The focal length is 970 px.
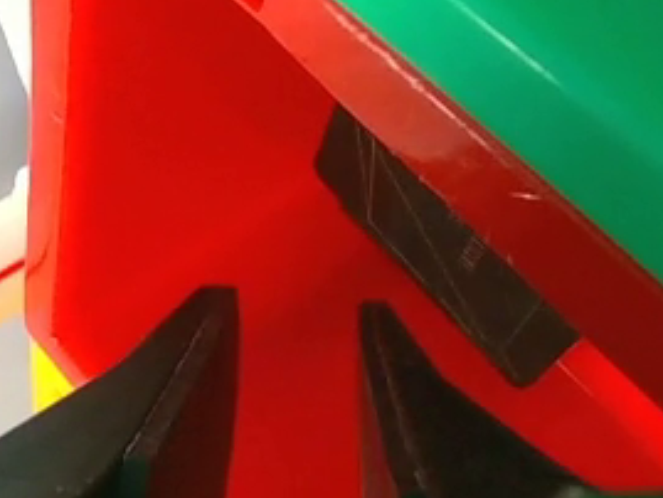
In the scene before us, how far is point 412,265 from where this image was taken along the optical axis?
0.196 m

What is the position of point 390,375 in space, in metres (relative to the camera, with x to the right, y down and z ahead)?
(0.006, 0.014, 0.106)

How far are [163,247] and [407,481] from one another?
4.24 inches

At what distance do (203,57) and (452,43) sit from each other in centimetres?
7.7

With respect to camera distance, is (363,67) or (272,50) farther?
(272,50)

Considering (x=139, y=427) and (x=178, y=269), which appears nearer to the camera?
(x=139, y=427)

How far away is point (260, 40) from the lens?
0.486 ft

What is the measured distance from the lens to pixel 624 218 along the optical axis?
0.067m

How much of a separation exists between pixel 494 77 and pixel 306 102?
11.2 centimetres

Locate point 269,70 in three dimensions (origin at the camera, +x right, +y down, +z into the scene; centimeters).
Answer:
(-1.0, -3.0, 15.9)

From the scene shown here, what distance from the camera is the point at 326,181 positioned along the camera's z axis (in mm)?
202

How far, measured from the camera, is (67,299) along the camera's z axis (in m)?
0.170

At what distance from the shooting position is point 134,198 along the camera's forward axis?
6.25 inches

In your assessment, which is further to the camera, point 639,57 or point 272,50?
point 272,50

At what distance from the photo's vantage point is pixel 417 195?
7.27 inches

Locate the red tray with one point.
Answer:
(149, 92)

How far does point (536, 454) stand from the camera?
8.5cm

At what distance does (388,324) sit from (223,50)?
0.160 feet
